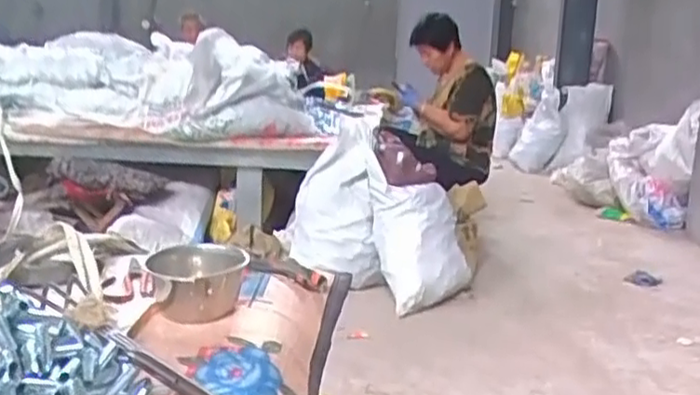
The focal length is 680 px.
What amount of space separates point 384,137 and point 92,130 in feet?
3.472

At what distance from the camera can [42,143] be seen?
8.027 feet

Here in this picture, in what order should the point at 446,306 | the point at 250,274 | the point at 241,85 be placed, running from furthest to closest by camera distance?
the point at 241,85 → the point at 446,306 → the point at 250,274

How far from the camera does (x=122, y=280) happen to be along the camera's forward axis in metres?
0.906

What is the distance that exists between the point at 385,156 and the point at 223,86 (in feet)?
2.109

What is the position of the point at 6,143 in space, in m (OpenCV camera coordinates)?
(-1.240, -0.194, 2.471)

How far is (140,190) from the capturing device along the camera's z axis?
250.7 centimetres

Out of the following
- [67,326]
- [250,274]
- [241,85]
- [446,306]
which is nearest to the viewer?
[67,326]

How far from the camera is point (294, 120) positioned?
2.878m

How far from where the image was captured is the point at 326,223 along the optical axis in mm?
2392

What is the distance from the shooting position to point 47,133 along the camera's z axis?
8.186 feet

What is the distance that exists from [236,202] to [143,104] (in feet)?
1.640

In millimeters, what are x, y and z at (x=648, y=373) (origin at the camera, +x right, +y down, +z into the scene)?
(831, 489, 1904)

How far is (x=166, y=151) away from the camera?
2480mm

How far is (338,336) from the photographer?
2038mm

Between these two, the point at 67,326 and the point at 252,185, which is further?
the point at 252,185

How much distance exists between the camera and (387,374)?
1862 millimetres

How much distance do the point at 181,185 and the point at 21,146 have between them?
1.893 feet

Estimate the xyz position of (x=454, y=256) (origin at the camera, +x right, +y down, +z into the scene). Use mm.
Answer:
(360, 203, 2352)

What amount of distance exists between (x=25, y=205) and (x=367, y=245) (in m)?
1.334

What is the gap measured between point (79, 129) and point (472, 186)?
1.563 metres

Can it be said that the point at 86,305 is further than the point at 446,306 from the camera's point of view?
No

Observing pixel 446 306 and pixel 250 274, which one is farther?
pixel 446 306
